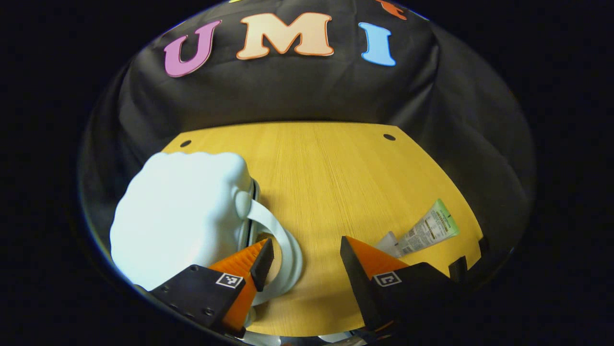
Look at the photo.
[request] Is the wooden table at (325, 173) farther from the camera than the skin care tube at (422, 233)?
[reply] Yep
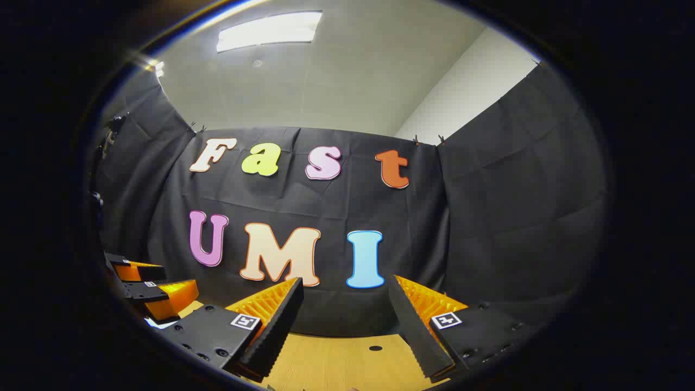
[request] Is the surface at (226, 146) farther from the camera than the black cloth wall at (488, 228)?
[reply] Yep
